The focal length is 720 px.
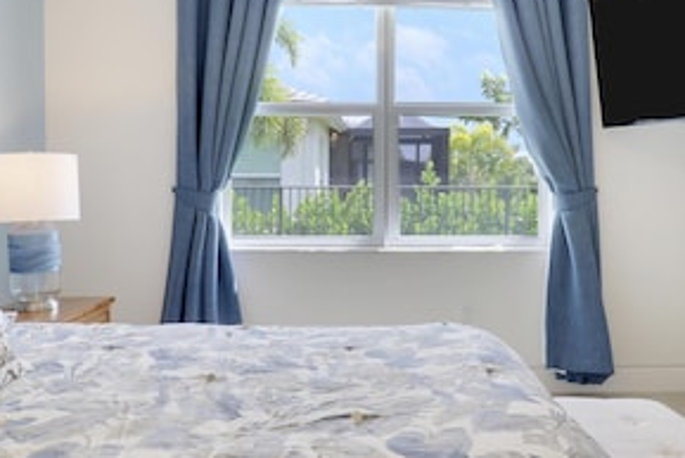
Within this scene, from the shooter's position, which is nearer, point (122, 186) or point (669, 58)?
point (669, 58)

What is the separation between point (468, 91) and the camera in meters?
3.85

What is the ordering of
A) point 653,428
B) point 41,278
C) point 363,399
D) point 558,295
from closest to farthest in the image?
point 363,399 → point 653,428 → point 41,278 → point 558,295

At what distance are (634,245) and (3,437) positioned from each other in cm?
326

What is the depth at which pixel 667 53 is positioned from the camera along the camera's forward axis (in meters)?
3.19

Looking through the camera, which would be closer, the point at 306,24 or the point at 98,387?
the point at 98,387

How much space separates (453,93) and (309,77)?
798 millimetres

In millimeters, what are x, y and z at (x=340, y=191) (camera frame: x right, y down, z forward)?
(-3, -217, 3930)

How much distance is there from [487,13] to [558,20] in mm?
415

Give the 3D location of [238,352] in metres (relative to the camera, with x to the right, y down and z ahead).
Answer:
(-0.28, 0.33, 2.04)

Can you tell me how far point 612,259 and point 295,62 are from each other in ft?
6.61

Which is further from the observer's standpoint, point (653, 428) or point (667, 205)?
point (667, 205)

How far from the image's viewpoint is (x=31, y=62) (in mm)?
3615

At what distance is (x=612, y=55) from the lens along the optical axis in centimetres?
341

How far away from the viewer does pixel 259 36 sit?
363 centimetres

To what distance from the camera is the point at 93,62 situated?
12.4ft

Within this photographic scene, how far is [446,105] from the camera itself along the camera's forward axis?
3.86 meters

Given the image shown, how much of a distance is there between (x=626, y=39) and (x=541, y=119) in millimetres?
569

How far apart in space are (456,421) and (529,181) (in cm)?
274

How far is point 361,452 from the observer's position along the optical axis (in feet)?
4.06

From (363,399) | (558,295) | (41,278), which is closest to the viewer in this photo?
(363,399)

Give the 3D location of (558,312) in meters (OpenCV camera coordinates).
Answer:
(1.14, 0.43, 3.73)

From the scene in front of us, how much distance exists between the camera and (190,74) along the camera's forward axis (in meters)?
3.65
